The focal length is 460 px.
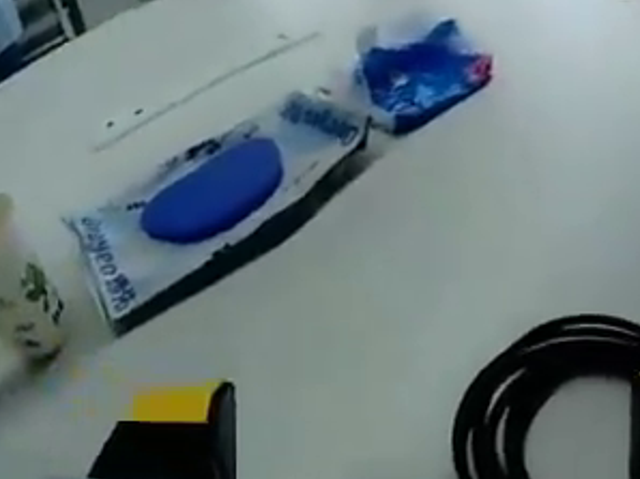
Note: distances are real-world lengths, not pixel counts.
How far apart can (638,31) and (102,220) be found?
592 mm

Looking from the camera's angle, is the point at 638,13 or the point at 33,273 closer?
the point at 33,273

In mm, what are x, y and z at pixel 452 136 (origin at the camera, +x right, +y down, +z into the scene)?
(95, -75, 314)

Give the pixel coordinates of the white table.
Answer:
(589, 181)

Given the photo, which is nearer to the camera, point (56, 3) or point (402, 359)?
point (402, 359)

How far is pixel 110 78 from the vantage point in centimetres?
54.8

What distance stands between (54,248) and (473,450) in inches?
12.55

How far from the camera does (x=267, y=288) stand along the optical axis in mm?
250

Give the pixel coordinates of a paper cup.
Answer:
(7, 288)

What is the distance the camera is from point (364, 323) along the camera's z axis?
0.22 meters

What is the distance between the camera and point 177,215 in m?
0.29

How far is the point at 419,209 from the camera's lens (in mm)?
269

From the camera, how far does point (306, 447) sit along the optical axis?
0.18m

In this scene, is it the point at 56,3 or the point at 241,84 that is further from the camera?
the point at 56,3

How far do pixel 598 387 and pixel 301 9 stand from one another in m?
0.59

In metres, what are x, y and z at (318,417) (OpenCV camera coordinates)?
(-0.003, 0.079, 0.192)

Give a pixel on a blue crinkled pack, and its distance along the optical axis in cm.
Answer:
(422,74), 36.2 cm

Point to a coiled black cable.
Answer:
[568,434]

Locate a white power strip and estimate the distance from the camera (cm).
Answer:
(213, 84), 45.6 cm

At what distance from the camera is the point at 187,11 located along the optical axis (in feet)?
2.33

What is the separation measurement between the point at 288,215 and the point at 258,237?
23 millimetres

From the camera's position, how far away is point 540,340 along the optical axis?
0.18 meters
